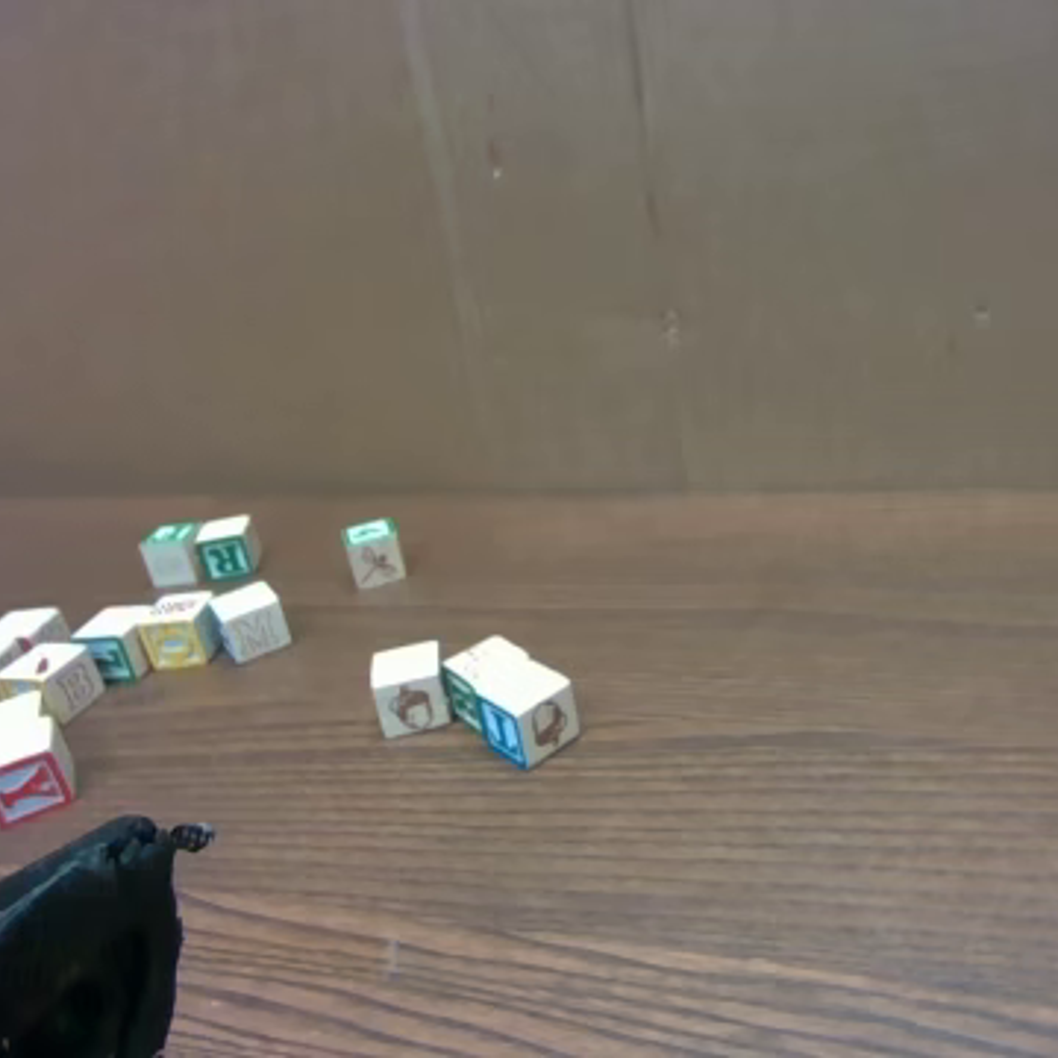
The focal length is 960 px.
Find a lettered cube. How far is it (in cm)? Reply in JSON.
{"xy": [183, 621], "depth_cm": 50.3}
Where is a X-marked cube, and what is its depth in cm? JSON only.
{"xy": [51, 671], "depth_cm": 47.1}
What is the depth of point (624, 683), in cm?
45.6
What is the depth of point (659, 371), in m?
0.629
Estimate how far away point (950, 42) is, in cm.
50.6
